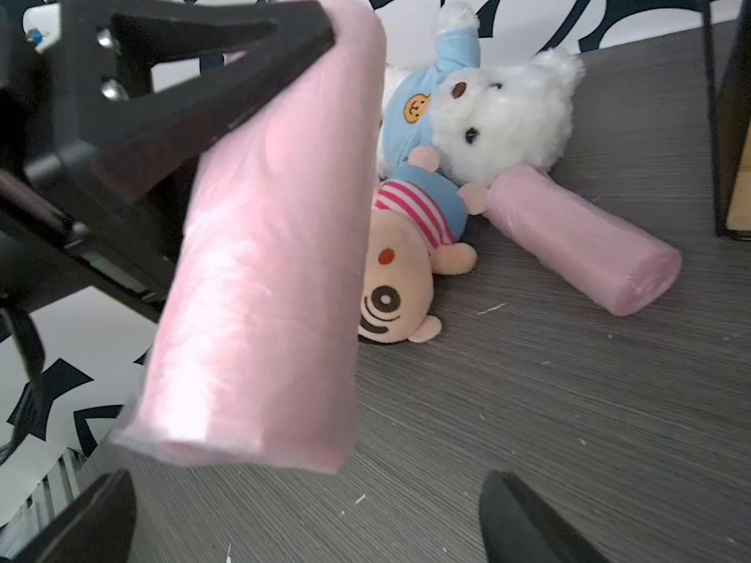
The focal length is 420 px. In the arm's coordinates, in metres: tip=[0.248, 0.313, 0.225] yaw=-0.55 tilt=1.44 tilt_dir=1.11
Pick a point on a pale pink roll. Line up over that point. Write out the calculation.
Pale pink roll: at (255, 351)
Where the gripper would land: (317, 492)
Error right in the picture ≈ 0.002 m
Error up in the picture ≈ 0.018 m
Picture right, in the arm's axes = (cos(yaw), sin(yaw)) = (cos(-0.55), sin(-0.55)) = (0.853, -0.523)
Picture up, in the arm's axes = (-sin(yaw), cos(yaw)) = (0.523, 0.853)
Move = error right × picture right + error up × picture up = 0.002 × (0.853, -0.523) + 0.018 × (0.523, 0.853) = (0.011, 0.014) m
Target = tip + move = (0.248, 0.313) + (0.011, 0.014) = (0.259, 0.327) m
Distance to move = √(0.011² + 0.014²) = 0.018 m
Lined up to begin with (within 0.02 m)? 0.018 < 0.02, so yes
